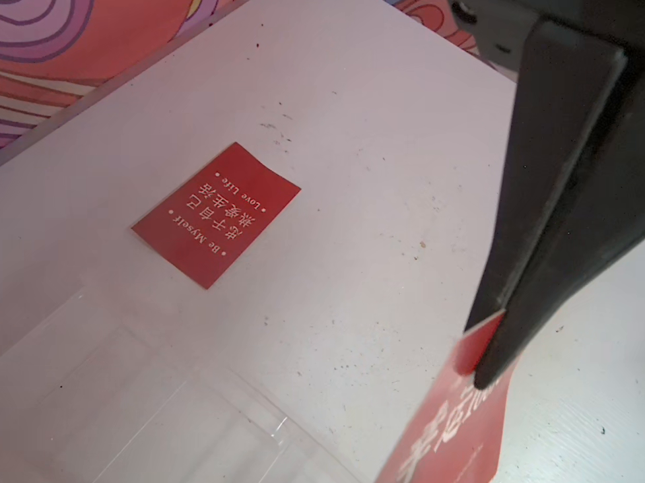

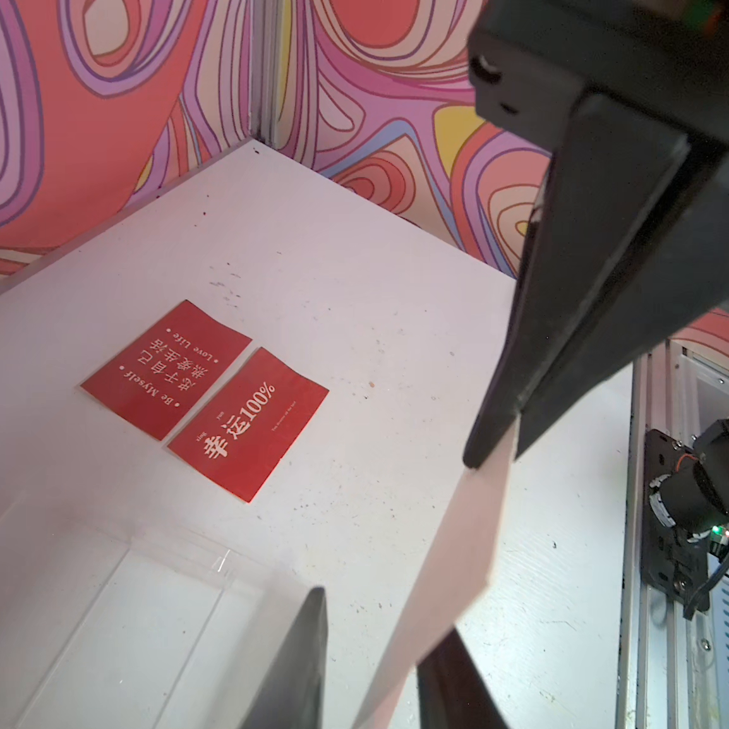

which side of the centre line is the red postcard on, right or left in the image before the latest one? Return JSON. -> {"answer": "left"}
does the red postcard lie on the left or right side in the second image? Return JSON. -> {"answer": "left"}
